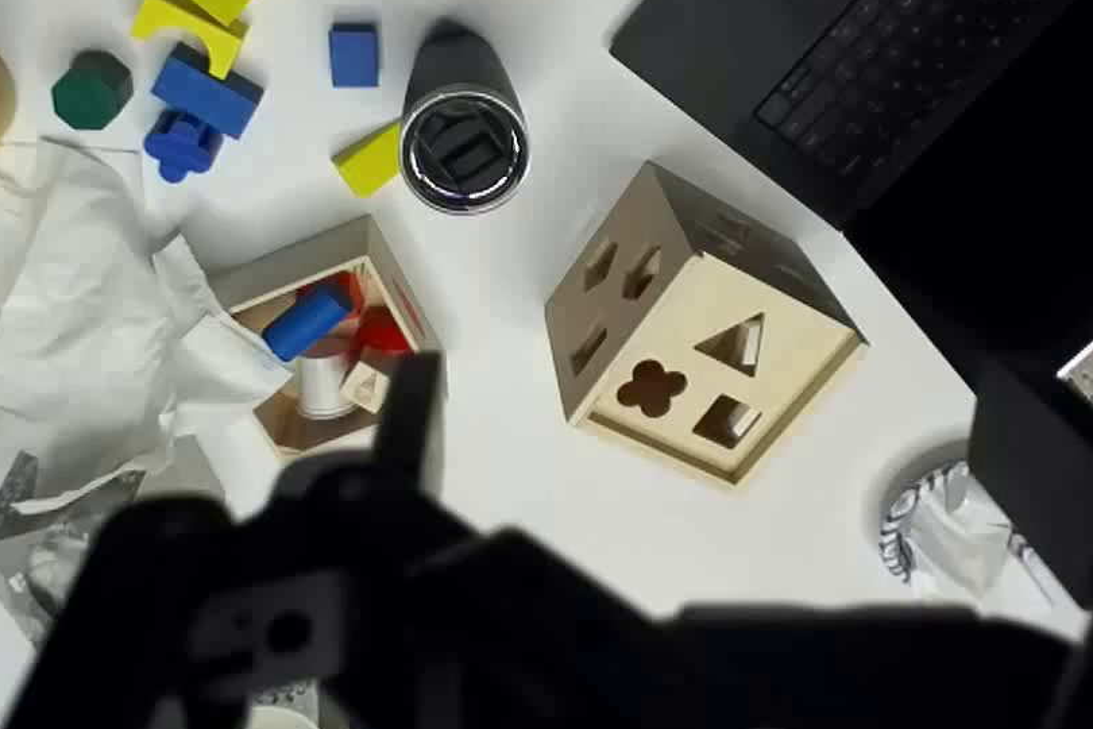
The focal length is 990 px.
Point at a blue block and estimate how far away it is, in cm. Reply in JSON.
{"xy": [220, 103], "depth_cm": 62.5}
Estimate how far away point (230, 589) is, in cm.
10.8
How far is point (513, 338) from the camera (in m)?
0.764
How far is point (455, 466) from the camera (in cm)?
82.2
